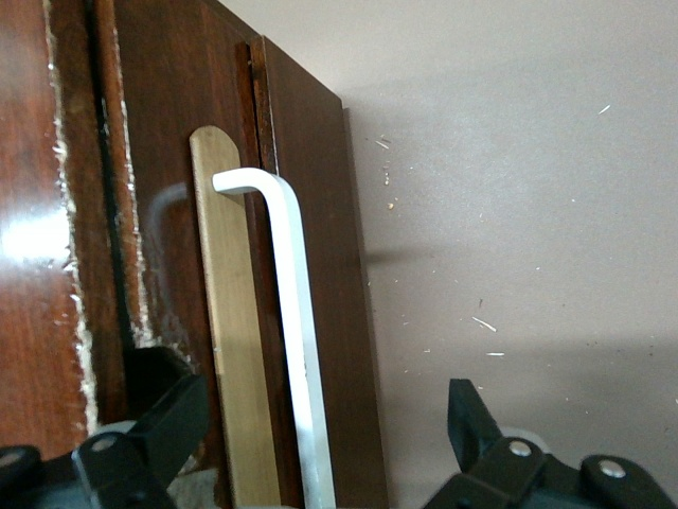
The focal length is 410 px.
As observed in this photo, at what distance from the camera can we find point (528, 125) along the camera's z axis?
0.854ft

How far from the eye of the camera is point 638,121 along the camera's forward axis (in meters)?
0.238

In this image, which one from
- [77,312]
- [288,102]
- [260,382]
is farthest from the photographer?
[288,102]

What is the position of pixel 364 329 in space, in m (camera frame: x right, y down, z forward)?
(0.016, 0.049, 0.290)

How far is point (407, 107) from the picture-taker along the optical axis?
0.290 meters

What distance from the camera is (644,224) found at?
0.239 m

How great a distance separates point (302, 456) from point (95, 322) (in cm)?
8.7

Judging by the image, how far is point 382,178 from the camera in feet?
0.980

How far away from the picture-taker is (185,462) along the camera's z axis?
121mm

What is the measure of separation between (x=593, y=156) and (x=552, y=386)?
146 millimetres

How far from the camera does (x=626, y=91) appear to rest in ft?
0.784

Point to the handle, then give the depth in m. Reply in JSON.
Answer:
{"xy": [298, 339], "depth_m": 0.154}

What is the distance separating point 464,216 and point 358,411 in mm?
147

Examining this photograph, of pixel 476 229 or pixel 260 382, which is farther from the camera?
pixel 476 229

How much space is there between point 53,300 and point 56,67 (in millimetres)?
70

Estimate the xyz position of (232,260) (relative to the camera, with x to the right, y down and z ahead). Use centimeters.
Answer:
(-4.5, 0.0, 17.0)

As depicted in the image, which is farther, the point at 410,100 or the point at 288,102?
the point at 410,100

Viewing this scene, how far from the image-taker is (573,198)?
0.827 ft
